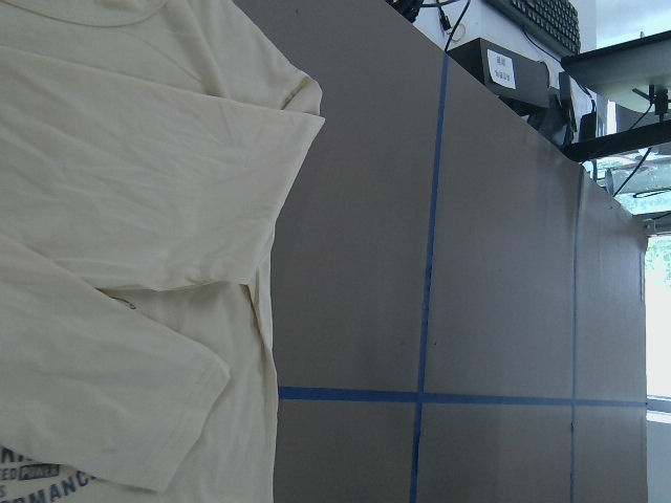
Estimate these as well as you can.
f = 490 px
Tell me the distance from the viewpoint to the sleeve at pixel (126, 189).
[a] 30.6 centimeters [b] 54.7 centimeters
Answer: [a] 30.6 centimeters
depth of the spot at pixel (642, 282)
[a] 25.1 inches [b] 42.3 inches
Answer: [b] 42.3 inches
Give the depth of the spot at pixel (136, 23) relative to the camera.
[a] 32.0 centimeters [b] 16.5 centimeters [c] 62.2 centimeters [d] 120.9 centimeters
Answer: [a] 32.0 centimeters
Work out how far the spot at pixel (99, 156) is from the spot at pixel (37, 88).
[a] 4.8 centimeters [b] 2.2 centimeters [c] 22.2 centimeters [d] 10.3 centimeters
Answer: [a] 4.8 centimeters
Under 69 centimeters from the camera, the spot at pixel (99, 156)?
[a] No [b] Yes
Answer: [b] Yes
